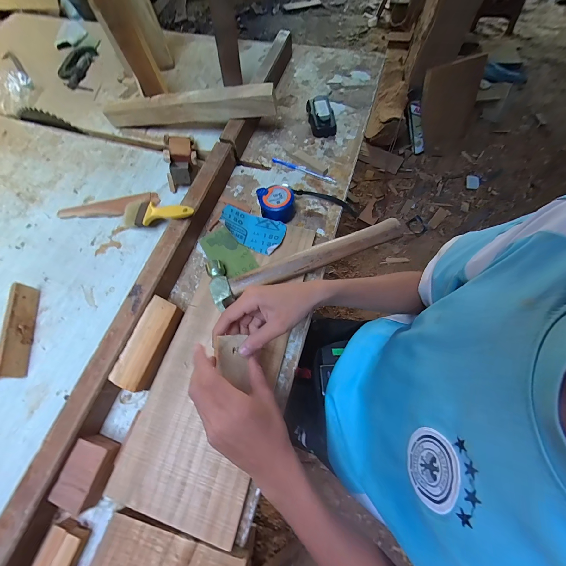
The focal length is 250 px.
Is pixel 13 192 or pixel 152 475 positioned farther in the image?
pixel 13 192

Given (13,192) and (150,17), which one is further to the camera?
(150,17)

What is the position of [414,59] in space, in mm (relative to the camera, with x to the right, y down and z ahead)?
(776, -1316, 1483)

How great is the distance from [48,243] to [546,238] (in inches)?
27.59

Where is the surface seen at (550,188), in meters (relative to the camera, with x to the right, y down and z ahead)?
(1.438, -0.509, 1.353)

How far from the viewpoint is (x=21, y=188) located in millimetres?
535

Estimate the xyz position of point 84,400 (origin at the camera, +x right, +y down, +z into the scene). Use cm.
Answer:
(-25.0, 14.8, 31.7)

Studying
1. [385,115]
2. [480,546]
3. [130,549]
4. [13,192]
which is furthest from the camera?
[385,115]

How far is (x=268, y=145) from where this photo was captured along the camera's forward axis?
539 millimetres

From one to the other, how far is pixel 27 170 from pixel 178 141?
363mm

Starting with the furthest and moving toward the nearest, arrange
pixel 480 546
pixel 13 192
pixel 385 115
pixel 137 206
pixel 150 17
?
pixel 385 115 > pixel 150 17 > pixel 13 192 > pixel 137 206 > pixel 480 546

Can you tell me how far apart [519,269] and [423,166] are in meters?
1.531

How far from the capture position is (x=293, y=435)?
0.509m

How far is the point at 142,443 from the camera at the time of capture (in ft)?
1.061

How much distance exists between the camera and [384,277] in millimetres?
348

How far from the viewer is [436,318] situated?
0.248m

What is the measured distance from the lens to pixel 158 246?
402 millimetres

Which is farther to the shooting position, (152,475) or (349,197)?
(349,197)

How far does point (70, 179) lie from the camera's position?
53.7 centimetres

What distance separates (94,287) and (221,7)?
558mm

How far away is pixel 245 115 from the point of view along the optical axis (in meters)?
0.497

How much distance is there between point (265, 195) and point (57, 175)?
1.561ft

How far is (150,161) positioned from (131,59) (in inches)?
7.70
